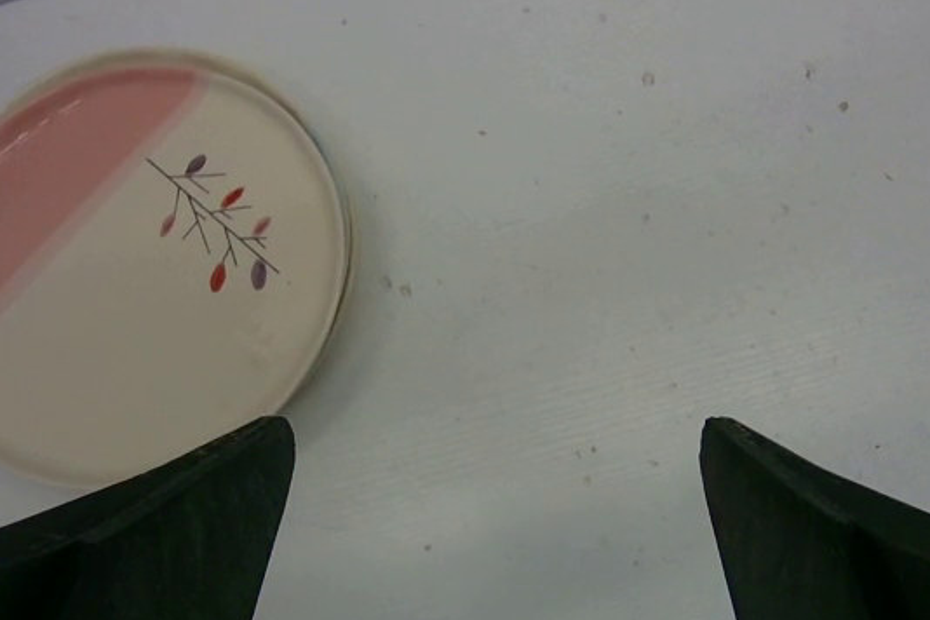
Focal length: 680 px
What's the distance from my viewpoint to the cream-and-pink plate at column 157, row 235?
roughly 0.328 m
Hey, is the pink segment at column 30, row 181 within 0.2 m of your fingertips right now?
no
What's the lateral misalignment of the cream-and-pink plate relative to the jaws?
0.170 m to the left
